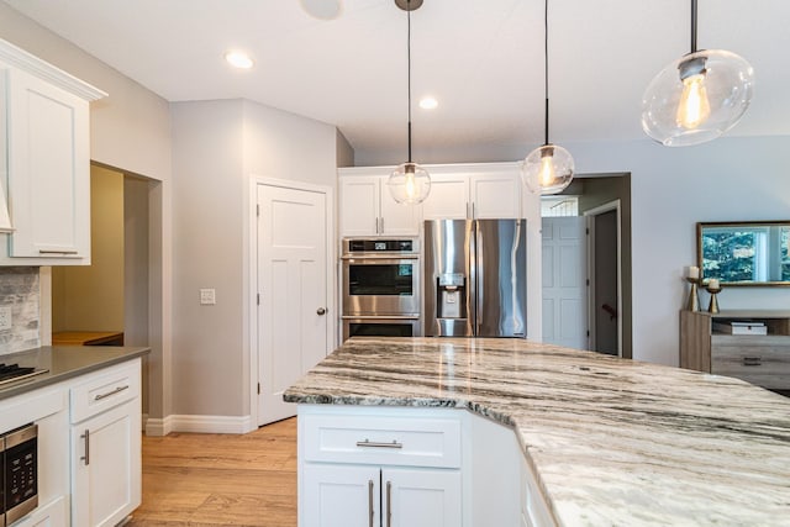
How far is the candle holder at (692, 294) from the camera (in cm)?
365.8
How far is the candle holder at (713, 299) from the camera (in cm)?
355.5
